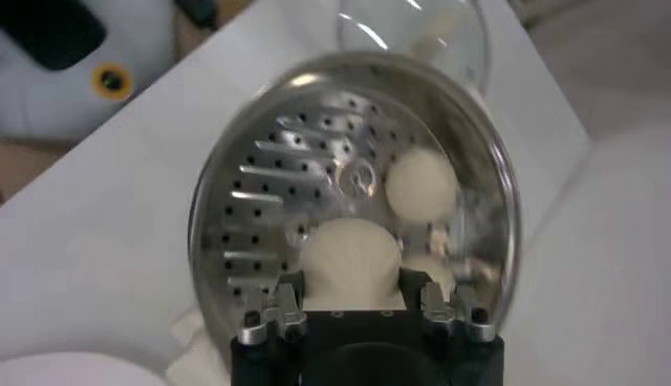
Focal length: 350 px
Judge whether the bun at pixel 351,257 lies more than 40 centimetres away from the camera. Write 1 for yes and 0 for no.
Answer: 0
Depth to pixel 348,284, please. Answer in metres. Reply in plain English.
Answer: The camera sees pixel 348,284 at a depth of 0.227 metres.
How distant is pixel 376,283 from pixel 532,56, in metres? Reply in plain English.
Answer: The distance from pixel 532,56 to pixel 376,283 is 0.630 metres.
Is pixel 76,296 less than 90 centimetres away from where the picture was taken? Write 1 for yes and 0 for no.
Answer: 1
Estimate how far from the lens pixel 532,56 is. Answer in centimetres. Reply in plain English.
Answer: The camera is separated from pixel 532,56 by 64.6 centimetres.
